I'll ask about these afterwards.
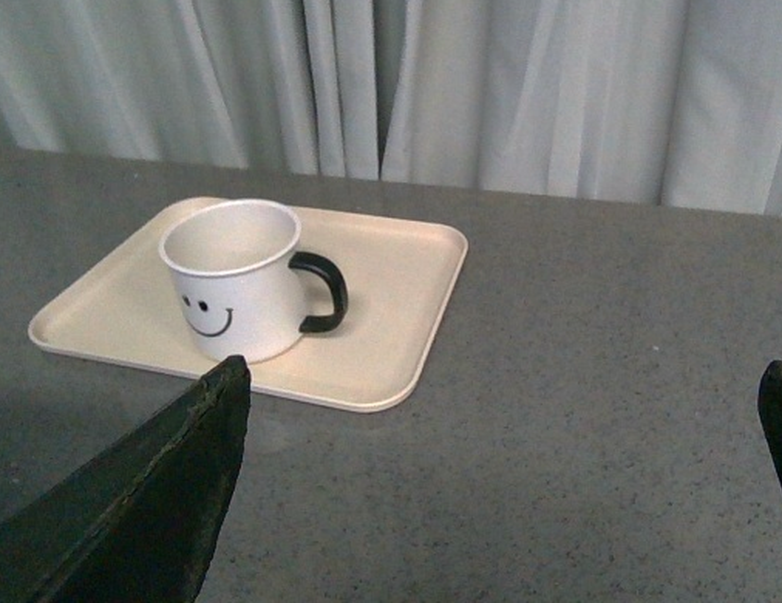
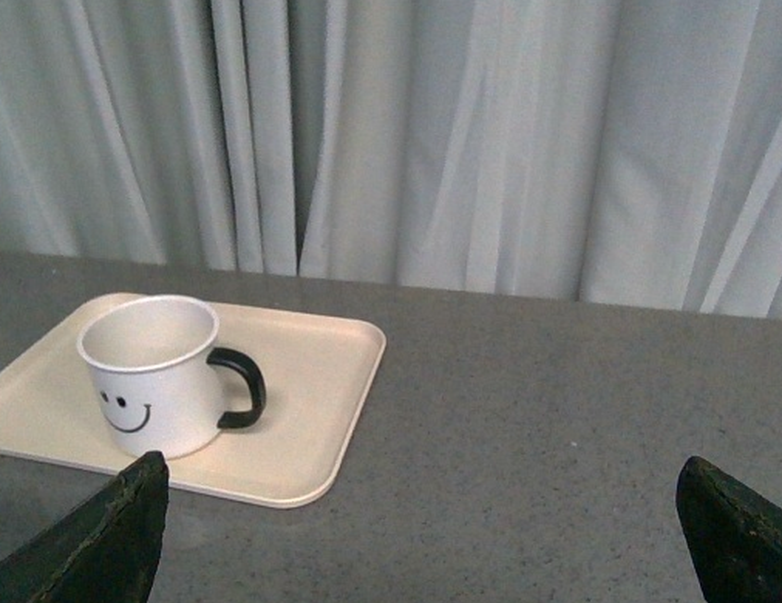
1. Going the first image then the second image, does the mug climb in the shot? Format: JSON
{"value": "no"}
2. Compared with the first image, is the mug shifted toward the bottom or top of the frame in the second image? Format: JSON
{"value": "bottom"}
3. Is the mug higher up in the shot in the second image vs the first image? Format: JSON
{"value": "no"}
